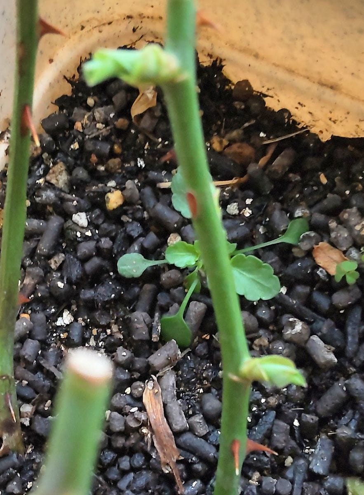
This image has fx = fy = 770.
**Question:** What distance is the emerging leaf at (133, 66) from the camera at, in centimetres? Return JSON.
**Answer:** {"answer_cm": 13.0}

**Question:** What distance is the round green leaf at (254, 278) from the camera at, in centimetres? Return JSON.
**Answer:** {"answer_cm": 22.7}

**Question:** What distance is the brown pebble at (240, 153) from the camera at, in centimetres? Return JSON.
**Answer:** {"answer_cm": 26.6}

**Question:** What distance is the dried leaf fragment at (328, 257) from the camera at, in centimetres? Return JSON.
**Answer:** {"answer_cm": 24.5}

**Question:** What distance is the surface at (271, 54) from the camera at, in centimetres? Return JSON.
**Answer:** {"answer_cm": 26.3}

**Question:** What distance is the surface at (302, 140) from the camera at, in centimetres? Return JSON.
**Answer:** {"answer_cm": 26.6}

